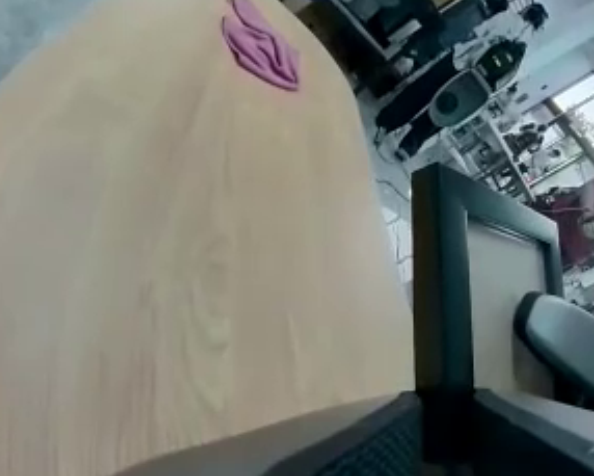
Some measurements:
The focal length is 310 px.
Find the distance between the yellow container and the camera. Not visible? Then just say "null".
null

How far is the pink cloth from me, looking through this camera? Not visible? Then just say "null".
About 0.486 metres.

